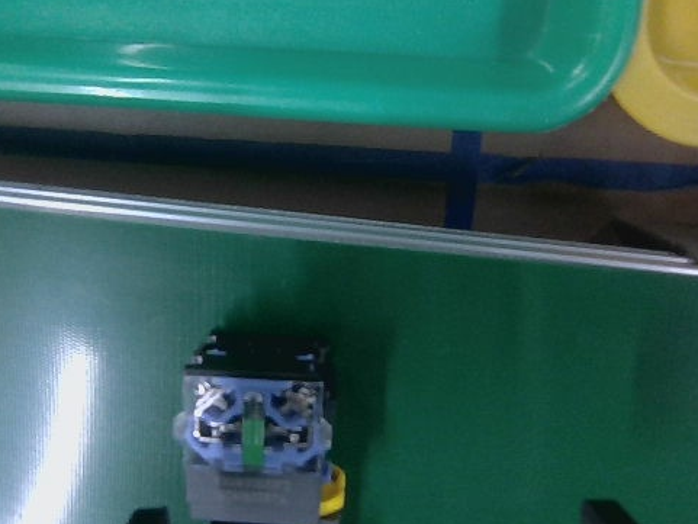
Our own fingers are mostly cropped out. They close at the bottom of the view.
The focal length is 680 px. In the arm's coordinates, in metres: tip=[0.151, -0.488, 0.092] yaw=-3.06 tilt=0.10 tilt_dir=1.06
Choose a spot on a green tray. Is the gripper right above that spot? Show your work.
Green tray: pixel (452, 28)
Where the gripper would land: (369, 466)
Offset right in the image ≈ 0.028 m
Offset up in the image ≈ 0.122 m
Image right, in the arm's axes = (cos(yaw), sin(yaw)) = (cos(-3.06), sin(-3.06)) = (-0.997, -0.082)
Image up, in the arm's axes = (-sin(yaw), cos(yaw)) = (0.082, -0.997)
Move = offset right * image right + offset up * image up = 0.028 * (-0.997, -0.082) + 0.122 * (0.082, -0.997) = (-0.018, -0.124) m
New position = tip + move = (0.151, -0.488) + (-0.018, -0.124) = (0.133, -0.612) m
Distance to move = sqrt((-0.018)^2 + (-0.124)^2) = 0.125 m
Lined up (within 0.02 m)? 0.125 >= 0.02, so no
